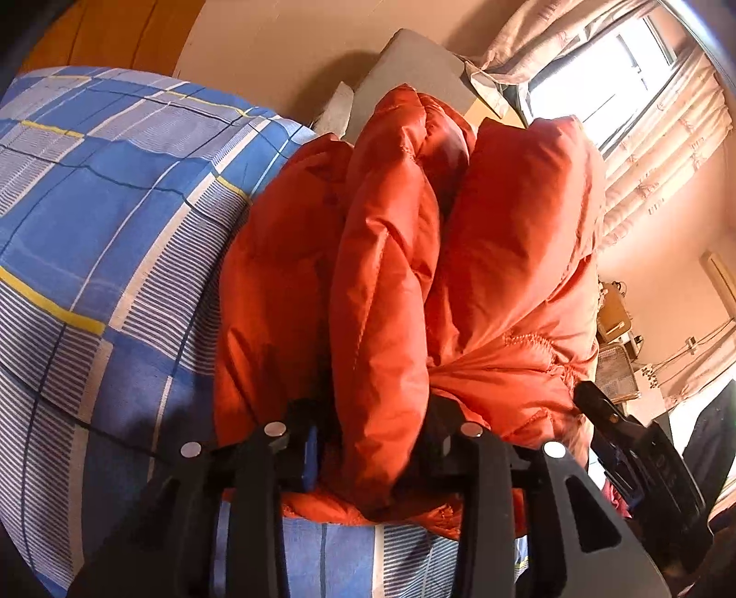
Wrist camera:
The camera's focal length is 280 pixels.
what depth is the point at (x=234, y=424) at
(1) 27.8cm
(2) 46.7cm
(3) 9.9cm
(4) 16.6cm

3

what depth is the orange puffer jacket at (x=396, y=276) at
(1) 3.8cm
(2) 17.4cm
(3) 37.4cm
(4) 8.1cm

4

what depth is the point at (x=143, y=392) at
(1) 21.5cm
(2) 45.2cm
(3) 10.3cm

3

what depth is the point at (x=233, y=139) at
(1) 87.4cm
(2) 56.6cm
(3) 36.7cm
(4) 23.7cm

4

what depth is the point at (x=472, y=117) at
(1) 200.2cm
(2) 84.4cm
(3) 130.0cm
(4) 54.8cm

2

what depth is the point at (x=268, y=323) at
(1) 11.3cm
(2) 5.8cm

1

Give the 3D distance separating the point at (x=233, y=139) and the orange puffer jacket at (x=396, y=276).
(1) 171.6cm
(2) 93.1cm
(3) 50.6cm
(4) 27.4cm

4

